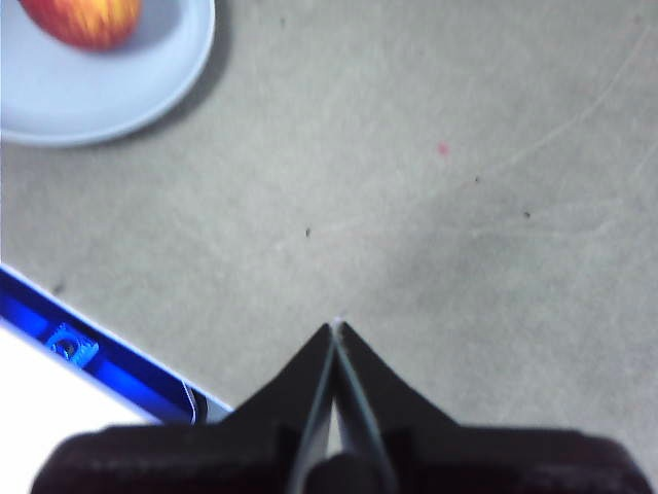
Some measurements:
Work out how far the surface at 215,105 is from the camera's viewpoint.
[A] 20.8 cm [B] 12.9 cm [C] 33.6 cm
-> [C] 33.6 cm
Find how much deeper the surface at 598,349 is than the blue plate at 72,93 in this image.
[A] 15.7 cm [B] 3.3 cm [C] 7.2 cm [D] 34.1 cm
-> [C] 7.2 cm
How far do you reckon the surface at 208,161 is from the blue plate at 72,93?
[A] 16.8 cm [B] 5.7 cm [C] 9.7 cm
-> [C] 9.7 cm
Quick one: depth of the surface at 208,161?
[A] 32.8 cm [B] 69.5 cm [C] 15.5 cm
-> [A] 32.8 cm
